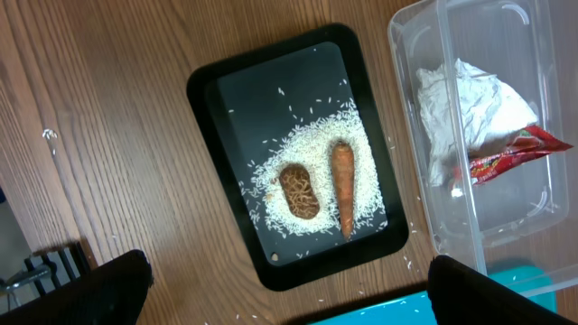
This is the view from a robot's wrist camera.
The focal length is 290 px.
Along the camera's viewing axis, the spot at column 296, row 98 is 344 millimetres out.
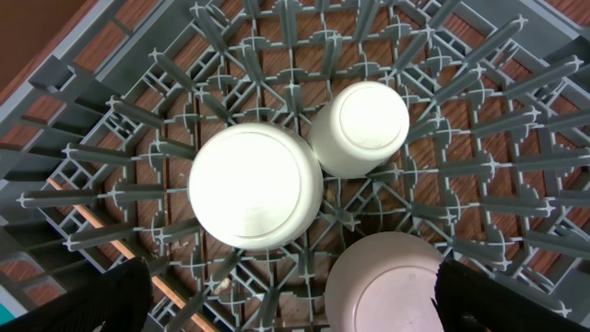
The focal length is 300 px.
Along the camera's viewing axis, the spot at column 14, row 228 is 283 millimetres out.
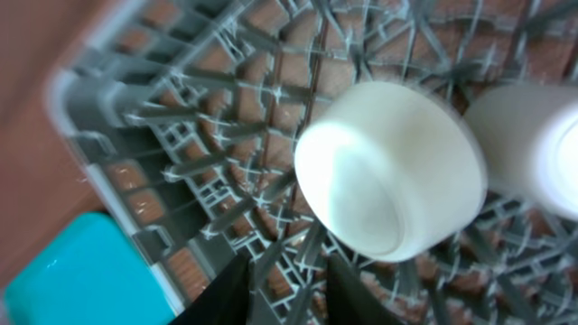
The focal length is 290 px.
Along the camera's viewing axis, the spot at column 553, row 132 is 128 millimetres out.
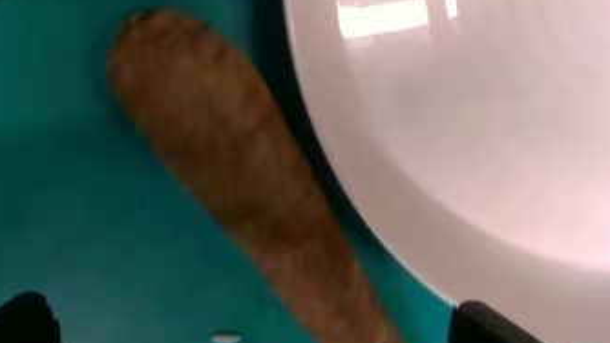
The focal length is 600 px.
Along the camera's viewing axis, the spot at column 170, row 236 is 143 millimetres out.
